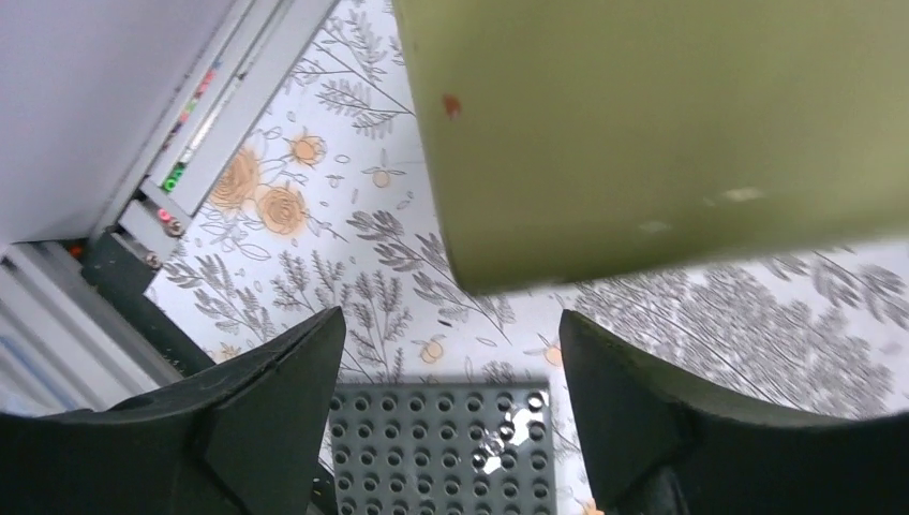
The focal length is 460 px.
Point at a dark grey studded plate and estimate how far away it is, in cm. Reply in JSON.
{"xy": [440, 445], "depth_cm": 25.3}
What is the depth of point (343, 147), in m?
0.26
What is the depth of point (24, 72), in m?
0.24
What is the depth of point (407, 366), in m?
0.26
